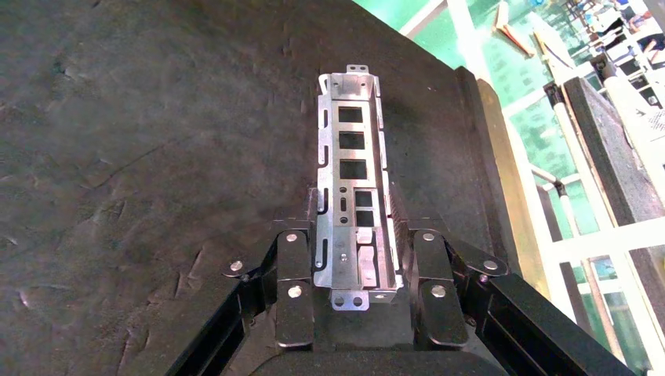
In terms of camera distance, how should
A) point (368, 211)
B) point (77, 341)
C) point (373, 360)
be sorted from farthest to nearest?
point (368, 211)
point (77, 341)
point (373, 360)

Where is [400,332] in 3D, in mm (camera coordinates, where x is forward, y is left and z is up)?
(195, -38, -80)

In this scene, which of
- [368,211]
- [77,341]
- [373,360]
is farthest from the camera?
[368,211]

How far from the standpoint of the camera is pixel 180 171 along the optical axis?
0.150 meters

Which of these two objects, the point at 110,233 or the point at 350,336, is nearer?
the point at 110,233

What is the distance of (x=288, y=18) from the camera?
216 millimetres

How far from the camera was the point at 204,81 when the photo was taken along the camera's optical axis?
0.557 ft

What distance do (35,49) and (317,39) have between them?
15.0cm

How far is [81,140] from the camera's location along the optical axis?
0.131 m

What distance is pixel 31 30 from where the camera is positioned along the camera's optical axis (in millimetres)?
132

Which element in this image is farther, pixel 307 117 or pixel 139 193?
pixel 307 117

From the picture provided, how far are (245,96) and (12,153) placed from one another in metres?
0.098

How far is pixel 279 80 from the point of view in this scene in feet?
0.651

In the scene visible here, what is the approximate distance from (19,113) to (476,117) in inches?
12.65

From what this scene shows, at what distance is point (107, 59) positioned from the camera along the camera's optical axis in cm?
14.6

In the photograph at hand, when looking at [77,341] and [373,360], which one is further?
[77,341]

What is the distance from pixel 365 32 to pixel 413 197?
0.132 meters

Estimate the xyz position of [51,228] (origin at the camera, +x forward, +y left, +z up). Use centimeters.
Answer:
(11.6, 9.7, -1.2)

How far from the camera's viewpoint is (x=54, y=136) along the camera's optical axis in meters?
0.126

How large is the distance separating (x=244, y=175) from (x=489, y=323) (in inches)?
4.82

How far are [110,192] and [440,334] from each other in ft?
0.416

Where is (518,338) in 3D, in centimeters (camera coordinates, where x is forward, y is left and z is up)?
(9.2, -5.0, -4.0)

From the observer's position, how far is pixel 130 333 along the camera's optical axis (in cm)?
12.1
